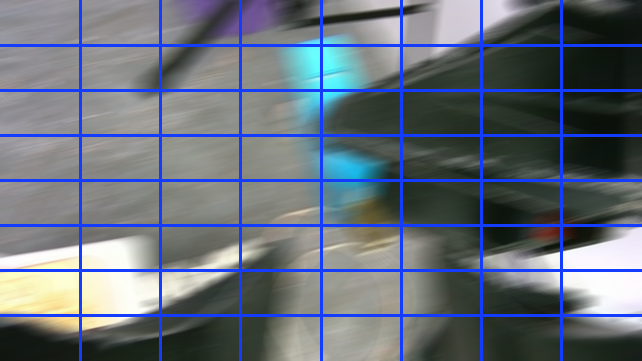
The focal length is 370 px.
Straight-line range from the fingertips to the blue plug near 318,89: 6.7 centimeters.
